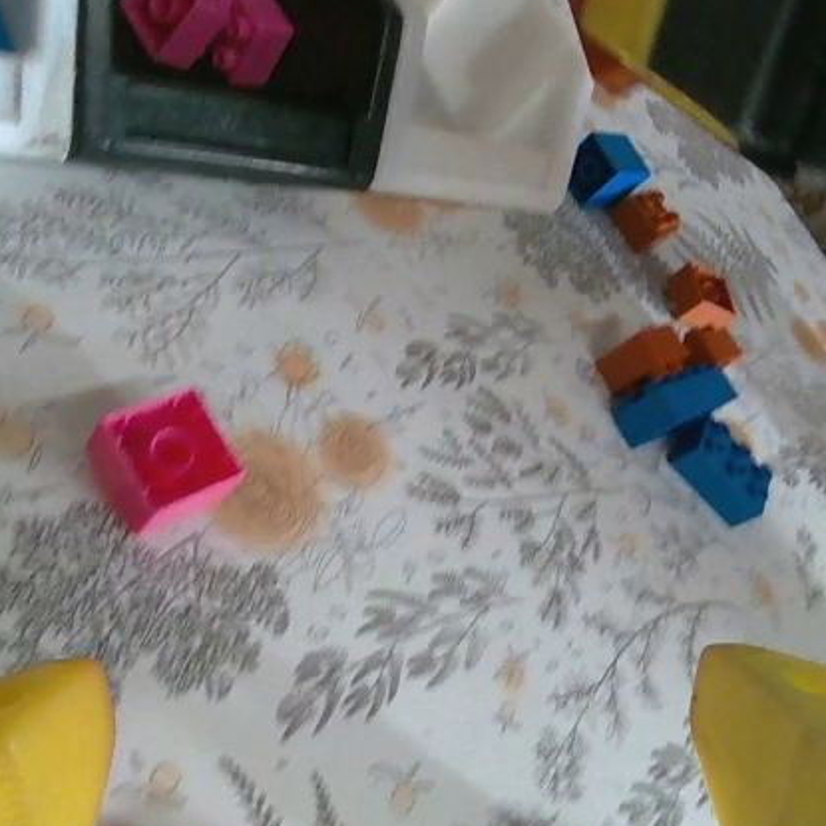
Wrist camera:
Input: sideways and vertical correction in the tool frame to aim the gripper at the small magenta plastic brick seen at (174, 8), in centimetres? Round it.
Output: left: 9cm, then up: 8cm
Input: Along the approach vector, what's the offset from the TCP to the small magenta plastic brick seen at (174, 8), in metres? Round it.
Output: 0.27m
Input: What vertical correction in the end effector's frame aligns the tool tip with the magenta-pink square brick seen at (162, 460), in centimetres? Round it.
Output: down: 4cm
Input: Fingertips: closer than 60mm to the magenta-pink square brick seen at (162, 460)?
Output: no
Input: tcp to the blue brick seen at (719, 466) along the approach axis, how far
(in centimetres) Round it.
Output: 26cm
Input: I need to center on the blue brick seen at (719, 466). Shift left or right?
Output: right
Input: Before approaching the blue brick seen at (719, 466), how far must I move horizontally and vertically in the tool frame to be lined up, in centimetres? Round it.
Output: right: 16cm, then down: 12cm
